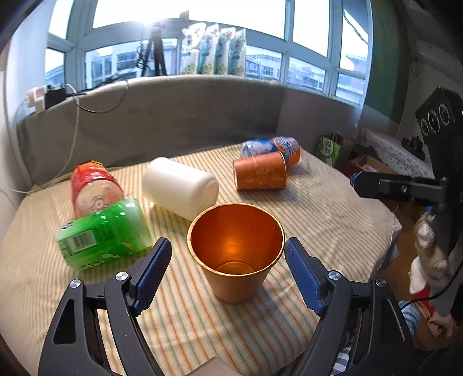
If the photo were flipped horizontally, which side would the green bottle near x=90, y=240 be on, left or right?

right

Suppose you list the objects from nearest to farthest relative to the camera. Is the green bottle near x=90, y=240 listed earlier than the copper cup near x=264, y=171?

yes

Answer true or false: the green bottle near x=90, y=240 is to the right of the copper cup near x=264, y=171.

false

